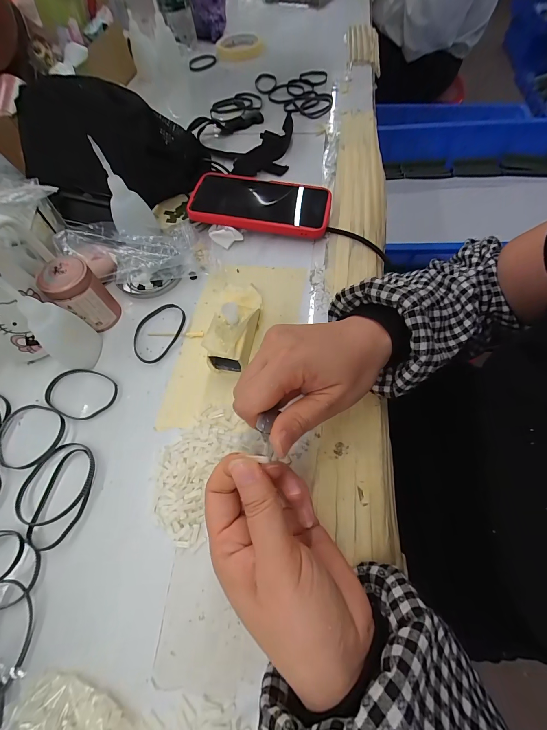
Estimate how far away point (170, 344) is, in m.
0.308
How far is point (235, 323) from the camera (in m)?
0.265
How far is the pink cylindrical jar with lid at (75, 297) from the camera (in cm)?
29.8
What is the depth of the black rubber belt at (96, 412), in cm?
28.2
